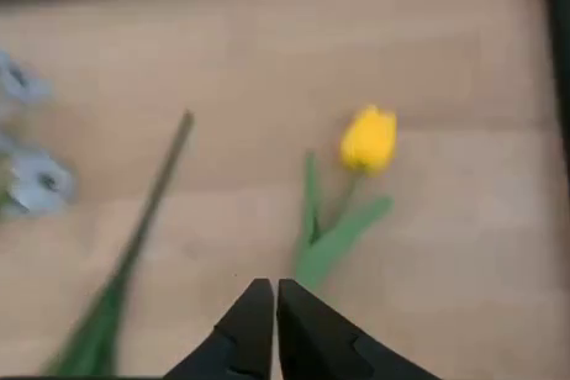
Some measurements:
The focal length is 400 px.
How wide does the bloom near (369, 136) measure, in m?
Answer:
0.033
